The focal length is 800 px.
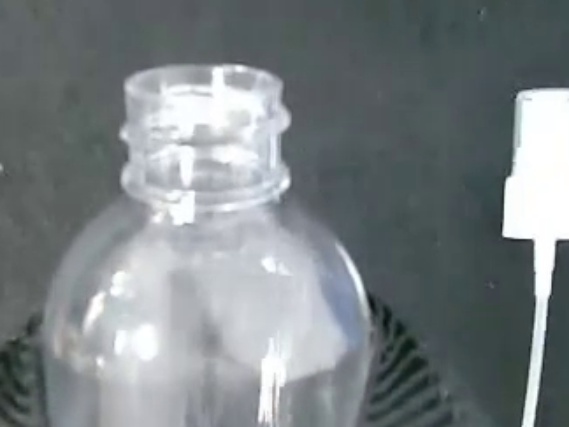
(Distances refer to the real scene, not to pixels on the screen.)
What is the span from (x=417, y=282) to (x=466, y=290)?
1.5 centimetres

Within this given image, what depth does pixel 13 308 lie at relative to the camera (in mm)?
237

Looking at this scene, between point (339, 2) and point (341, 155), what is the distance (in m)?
0.045

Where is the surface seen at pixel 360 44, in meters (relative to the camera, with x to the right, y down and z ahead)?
(0.023, -0.050, 0.238)

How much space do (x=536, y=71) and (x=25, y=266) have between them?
0.535ft

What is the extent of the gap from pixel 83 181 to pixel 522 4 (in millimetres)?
141

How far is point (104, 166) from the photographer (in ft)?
0.770

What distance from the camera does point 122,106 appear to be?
234 millimetres

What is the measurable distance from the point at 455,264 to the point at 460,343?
0.024 m

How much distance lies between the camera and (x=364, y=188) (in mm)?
239

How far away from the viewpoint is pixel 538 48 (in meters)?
0.242

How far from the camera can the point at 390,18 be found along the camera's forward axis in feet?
0.781

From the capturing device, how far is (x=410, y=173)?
9.43 inches

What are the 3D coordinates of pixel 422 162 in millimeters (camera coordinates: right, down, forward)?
(41, -15, 240)

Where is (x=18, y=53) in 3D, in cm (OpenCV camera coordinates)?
(-7.8, -4.7, 23.1)

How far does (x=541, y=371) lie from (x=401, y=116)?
0.088m

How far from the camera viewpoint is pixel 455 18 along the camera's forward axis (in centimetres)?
23.9

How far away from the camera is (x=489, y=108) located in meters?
0.241
